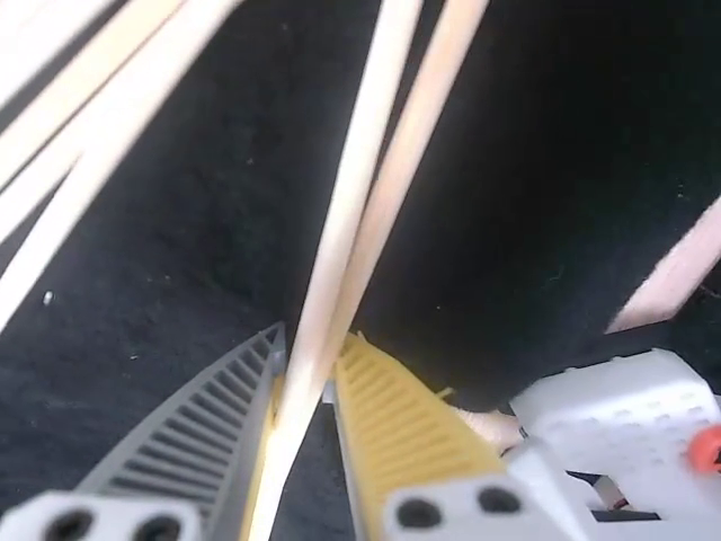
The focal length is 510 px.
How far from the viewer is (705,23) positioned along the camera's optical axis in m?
0.120

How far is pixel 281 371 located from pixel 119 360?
6.4 centimetres

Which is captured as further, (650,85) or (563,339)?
(563,339)

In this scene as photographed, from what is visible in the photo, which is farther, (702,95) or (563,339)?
(563,339)

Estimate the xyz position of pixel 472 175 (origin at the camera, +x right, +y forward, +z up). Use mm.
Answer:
(33, 135, 23)

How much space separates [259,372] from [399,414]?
3.3 centimetres

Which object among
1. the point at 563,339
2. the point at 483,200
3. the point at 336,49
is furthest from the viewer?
the point at 563,339

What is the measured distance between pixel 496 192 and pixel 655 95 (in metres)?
0.044

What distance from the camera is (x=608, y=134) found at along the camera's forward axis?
0.132 metres

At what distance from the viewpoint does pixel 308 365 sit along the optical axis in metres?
0.122

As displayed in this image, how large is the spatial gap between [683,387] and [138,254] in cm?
16.0

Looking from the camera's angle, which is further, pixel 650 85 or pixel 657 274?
pixel 657 274

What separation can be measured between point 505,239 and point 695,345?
8.3 cm

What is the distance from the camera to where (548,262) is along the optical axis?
15.0 centimetres

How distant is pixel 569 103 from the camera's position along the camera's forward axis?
0.128 metres

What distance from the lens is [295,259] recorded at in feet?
0.469

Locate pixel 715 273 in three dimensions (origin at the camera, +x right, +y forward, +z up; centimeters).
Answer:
(11.3, 15.7, -0.3)

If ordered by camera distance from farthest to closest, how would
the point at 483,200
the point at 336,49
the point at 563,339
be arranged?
the point at 563,339, the point at 483,200, the point at 336,49

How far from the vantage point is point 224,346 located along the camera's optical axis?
0.156 m

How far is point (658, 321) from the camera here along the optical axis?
0.165 m

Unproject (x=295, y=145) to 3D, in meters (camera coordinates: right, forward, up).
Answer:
(-0.013, 0.127, 0.029)

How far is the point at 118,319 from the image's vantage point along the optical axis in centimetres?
14.9

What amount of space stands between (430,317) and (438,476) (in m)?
0.078
